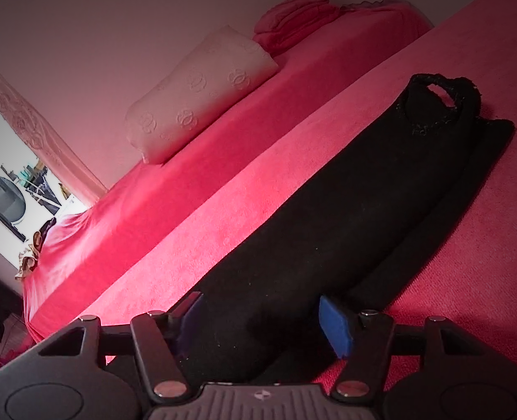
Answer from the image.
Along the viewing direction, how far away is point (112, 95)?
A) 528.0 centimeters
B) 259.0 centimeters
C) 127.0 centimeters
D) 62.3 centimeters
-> C) 127.0 centimeters
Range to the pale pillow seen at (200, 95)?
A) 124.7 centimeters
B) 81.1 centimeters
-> B) 81.1 centimeters
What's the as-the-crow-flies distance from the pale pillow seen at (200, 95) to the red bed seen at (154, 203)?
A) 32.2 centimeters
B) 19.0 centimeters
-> A) 32.2 centimeters
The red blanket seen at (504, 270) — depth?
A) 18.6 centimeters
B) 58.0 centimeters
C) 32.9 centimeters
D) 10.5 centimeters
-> D) 10.5 centimeters
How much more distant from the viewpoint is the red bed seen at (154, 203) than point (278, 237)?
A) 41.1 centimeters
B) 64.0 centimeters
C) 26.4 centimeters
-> B) 64.0 centimeters
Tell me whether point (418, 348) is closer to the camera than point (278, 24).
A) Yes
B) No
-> A) Yes
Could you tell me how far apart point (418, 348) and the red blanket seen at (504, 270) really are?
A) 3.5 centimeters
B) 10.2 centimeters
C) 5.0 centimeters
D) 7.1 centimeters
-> D) 7.1 centimeters
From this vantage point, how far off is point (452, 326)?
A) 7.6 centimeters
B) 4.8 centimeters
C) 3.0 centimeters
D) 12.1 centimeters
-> A) 7.6 centimeters
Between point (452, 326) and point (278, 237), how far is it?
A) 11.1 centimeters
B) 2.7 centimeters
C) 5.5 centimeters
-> A) 11.1 centimeters
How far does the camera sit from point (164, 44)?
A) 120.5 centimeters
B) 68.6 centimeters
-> A) 120.5 centimeters
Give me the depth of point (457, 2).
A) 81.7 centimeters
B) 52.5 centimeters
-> B) 52.5 centimeters
